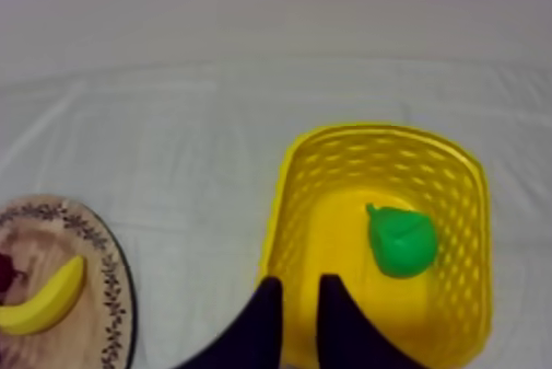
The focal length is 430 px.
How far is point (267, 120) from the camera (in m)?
0.493
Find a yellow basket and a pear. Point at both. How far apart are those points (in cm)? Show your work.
Yellow basket: at (374, 134), depth ≈ 37.1 cm
Pear: at (401, 239), depth ≈ 37.3 cm
Offset in the image plane ≈ 9.6 cm
Depth offset = 37.3 − 37.1 = 0.2 cm
Straight-line distance = √(offset in the image plane² + depth offset²) = √(9.6² + 0.2²) = 9.6 cm
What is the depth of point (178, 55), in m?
0.529
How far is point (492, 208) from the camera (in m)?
0.442
